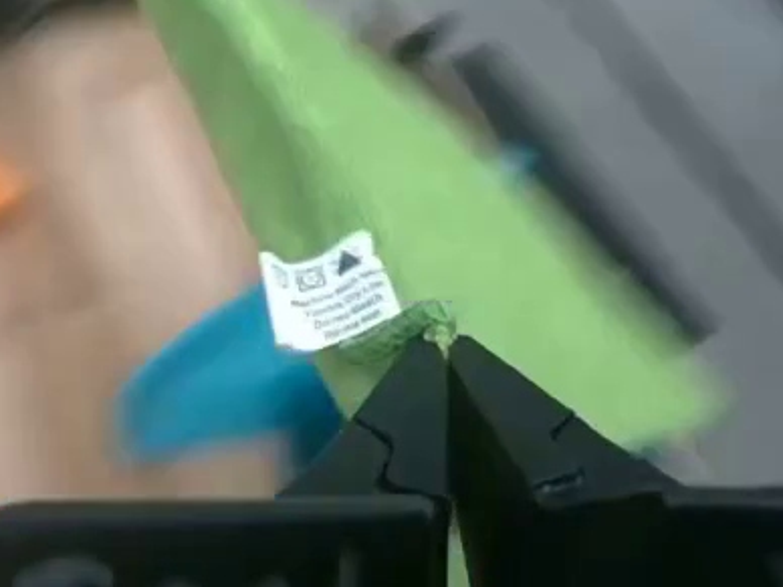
Q1. Gripper-to-blue towel at x=225, y=388 alignment offset, please. Use meters.
A1. left: 0.119 m and down: 0.207 m

Q2. Looking at this photo, what's the depth of the blue towel at x=225, y=388 in meters?
A2. 0.476 m

